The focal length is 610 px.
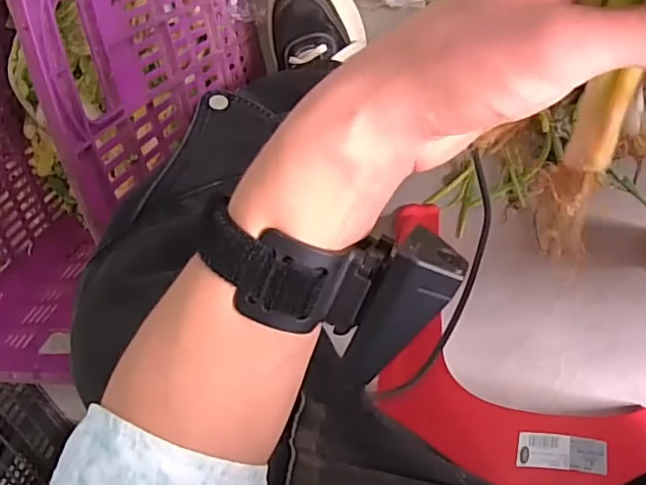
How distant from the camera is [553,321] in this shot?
2.829 feet

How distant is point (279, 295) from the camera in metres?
0.23

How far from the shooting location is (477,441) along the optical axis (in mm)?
469

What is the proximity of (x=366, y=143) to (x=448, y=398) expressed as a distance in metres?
0.37

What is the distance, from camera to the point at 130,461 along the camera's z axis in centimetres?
23.6

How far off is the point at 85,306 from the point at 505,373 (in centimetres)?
74.0

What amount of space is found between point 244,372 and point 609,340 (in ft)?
2.57

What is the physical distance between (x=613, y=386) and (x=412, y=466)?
697mm

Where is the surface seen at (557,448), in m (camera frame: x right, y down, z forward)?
(0.185, 0.166, 0.441)

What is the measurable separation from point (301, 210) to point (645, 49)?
13.1 centimetres

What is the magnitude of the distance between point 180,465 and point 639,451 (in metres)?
0.39

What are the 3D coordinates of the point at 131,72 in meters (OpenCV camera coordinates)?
(-0.189, -0.160, 0.542)

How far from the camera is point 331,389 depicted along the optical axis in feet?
1.10

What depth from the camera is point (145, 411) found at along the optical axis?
0.794 ft

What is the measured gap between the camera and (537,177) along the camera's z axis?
0.74m

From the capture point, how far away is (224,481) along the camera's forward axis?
0.820ft

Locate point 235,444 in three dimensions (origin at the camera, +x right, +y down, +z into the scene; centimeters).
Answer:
(-4.1, 8.5, 25.1)

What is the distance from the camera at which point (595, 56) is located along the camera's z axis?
169 mm
